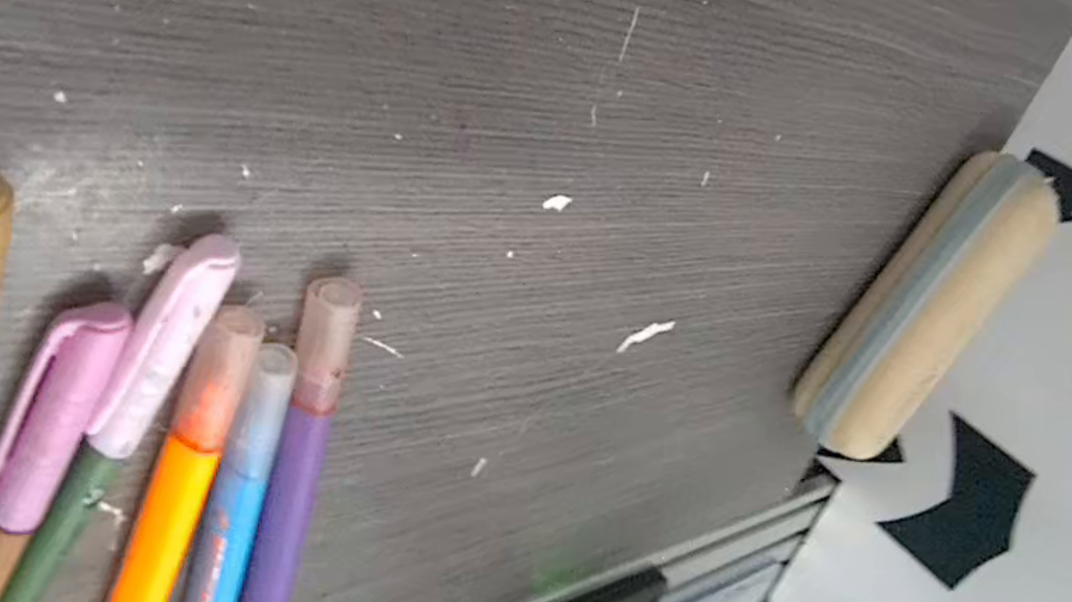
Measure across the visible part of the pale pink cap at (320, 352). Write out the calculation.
Physical size ≈ 3.8 cm
Edge pixels: (306, 410), (339, 277)
Apparent size = √((339 − 306)² + (410 − 277)²) = 137 px
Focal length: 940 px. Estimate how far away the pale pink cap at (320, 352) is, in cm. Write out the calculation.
Distance = focal length × physical size ÷ apparent size = 940 × 3.8 ÷ 137 = 26.1 cm
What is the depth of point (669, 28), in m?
0.302
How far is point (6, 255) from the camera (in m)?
0.192
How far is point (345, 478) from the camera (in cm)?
32.2
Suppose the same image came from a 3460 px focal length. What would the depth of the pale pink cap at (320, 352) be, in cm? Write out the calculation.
Distance = focal length × physical size ÷ apparent size = 3460 × 3.8 ÷ 137 = 96.0 cm
